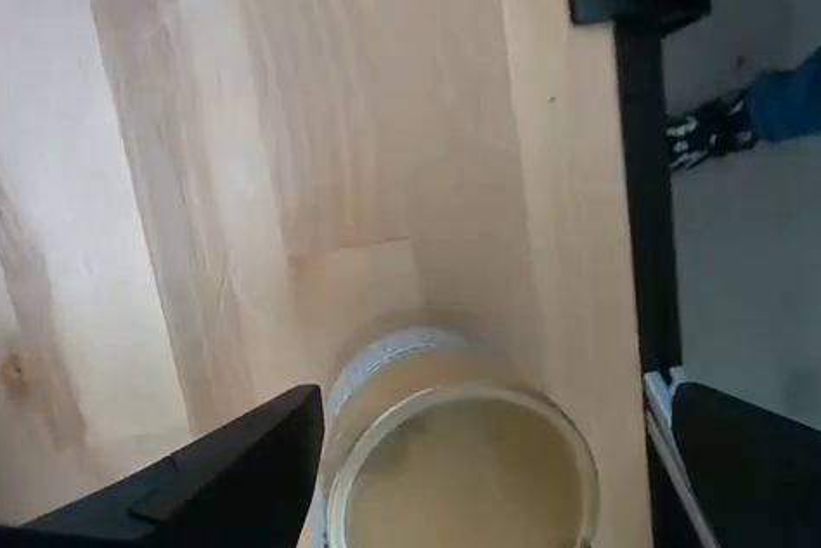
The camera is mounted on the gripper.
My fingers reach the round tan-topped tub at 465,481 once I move 0.2 in to the left, 0.5 in down and 0.1 in back.
